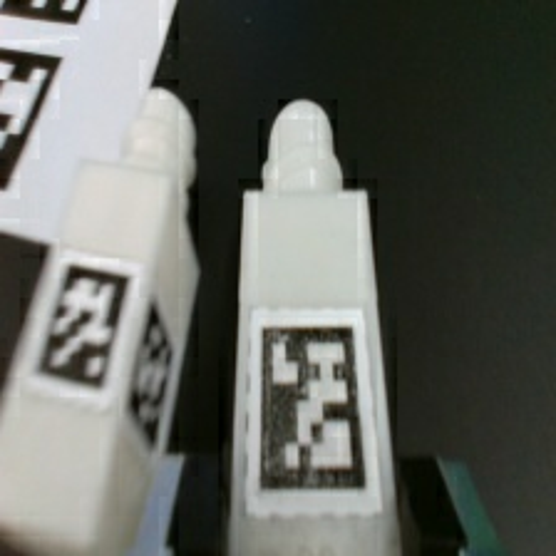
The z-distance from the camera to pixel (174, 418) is 4.9 inches.
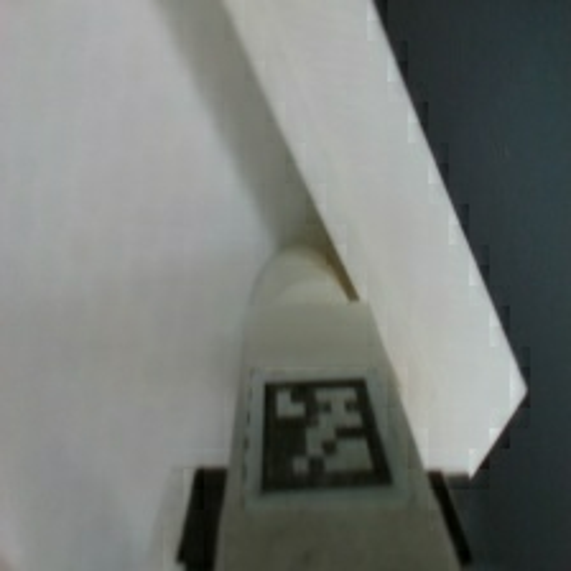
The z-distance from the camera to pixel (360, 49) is 3.9 inches.
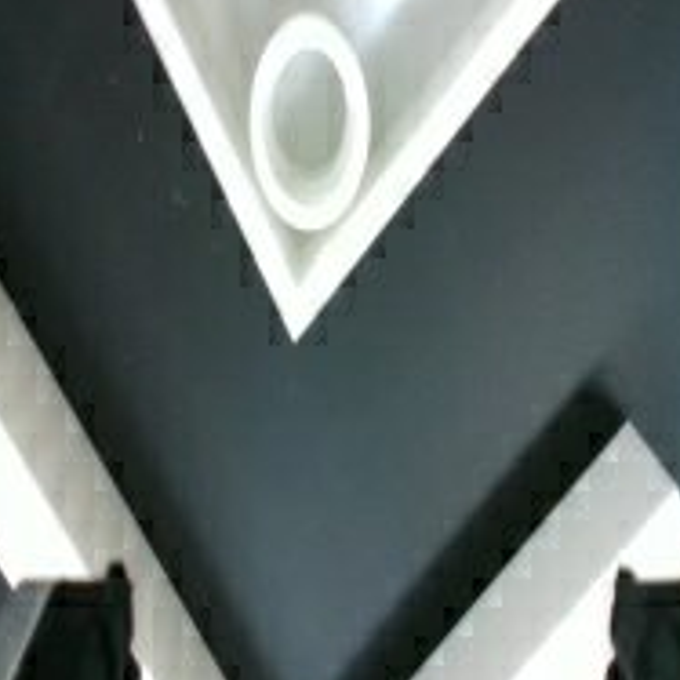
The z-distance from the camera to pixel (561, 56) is 7.1 inches.
